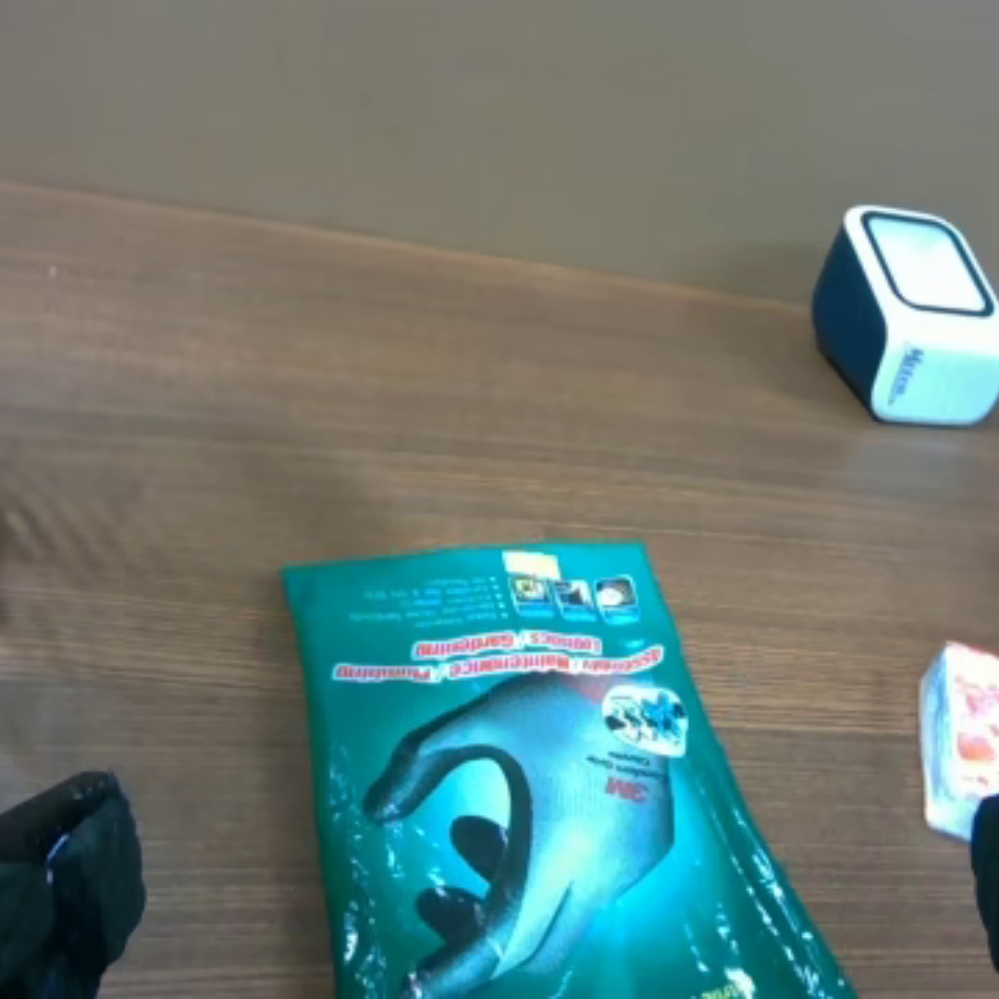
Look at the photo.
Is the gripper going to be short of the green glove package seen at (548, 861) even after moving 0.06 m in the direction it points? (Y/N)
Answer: Y
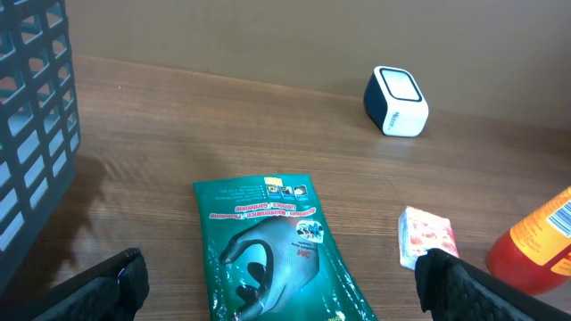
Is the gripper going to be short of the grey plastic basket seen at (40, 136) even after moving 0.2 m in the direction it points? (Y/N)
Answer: N
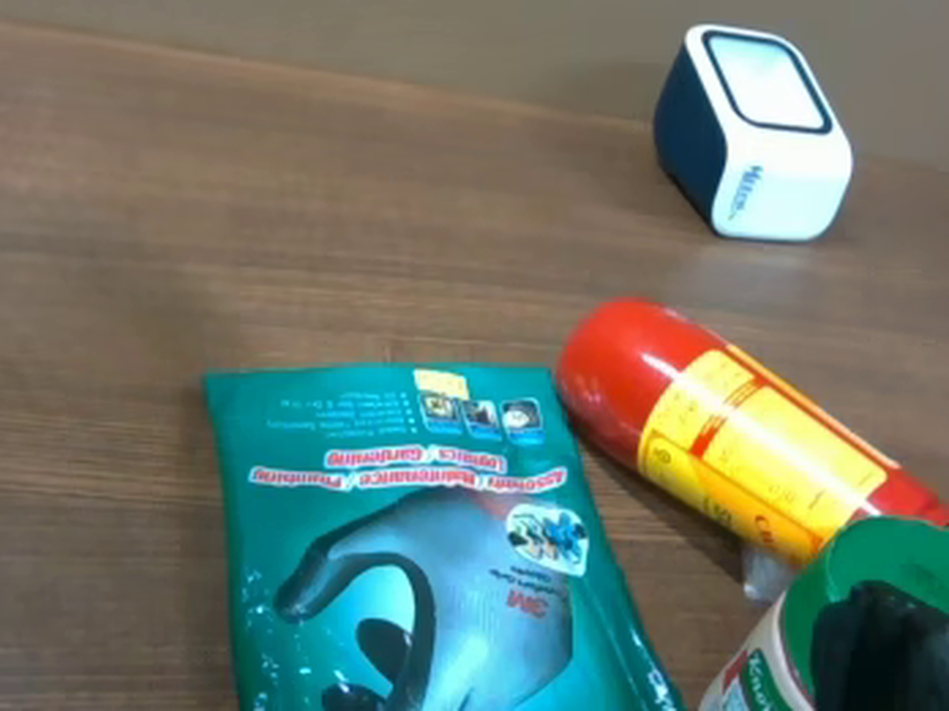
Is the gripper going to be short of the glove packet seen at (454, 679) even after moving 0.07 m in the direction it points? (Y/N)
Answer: Y
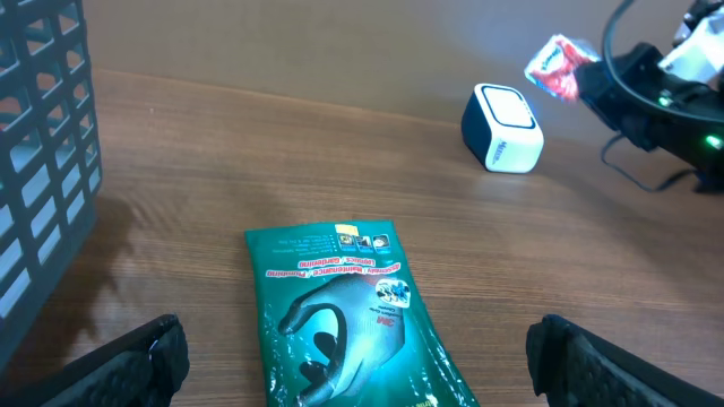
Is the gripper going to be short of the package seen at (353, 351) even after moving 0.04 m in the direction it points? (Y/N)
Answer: Y
